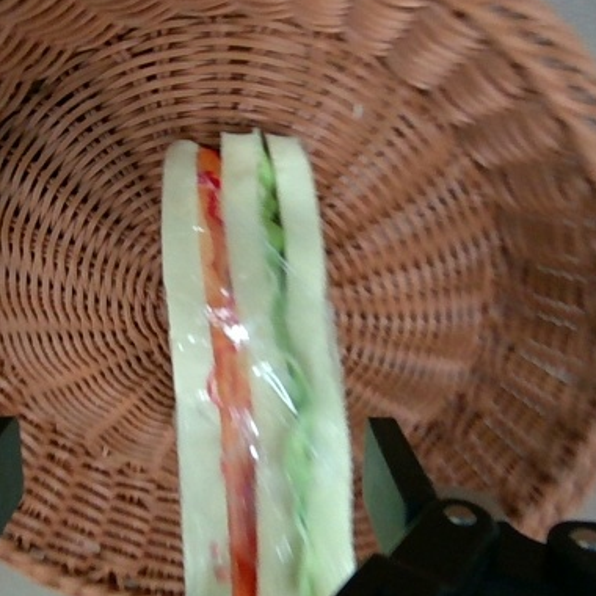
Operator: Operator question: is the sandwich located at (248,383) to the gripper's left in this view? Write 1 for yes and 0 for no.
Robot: 0
